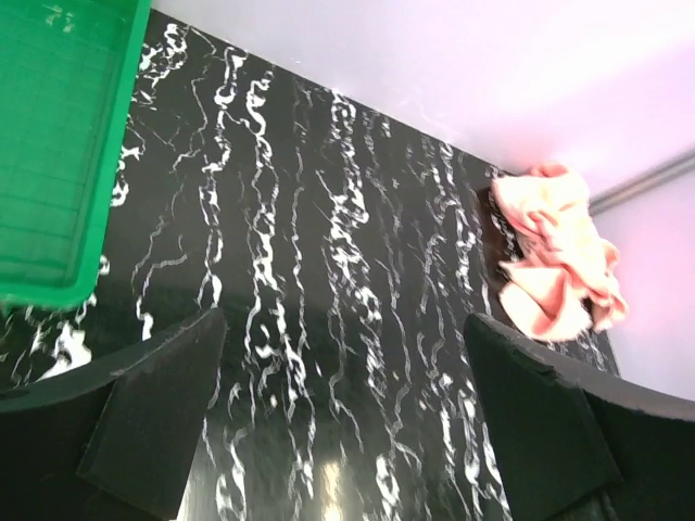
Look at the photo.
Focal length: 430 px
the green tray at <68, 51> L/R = Left.
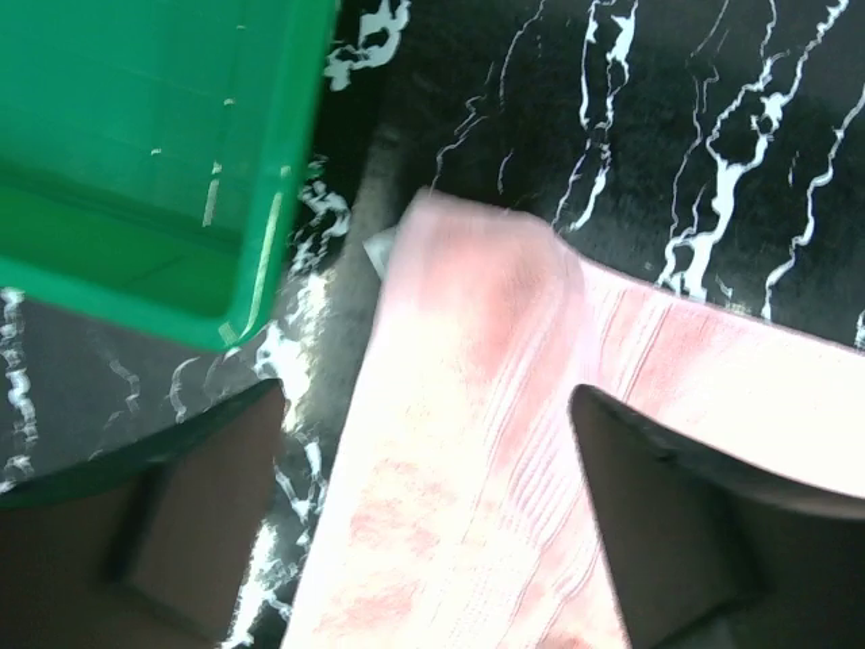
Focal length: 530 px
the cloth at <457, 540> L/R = Right.
